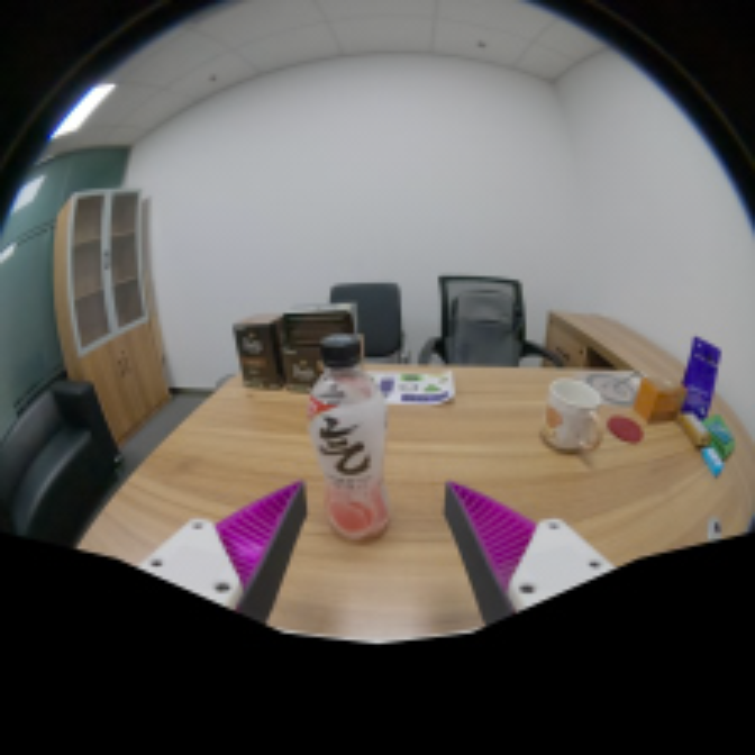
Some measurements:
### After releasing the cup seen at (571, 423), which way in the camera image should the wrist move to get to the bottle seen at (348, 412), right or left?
Left.

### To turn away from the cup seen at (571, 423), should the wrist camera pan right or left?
Left.

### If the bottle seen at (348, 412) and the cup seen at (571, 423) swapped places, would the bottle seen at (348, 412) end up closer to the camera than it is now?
No.

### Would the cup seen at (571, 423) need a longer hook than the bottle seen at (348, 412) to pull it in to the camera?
Yes.

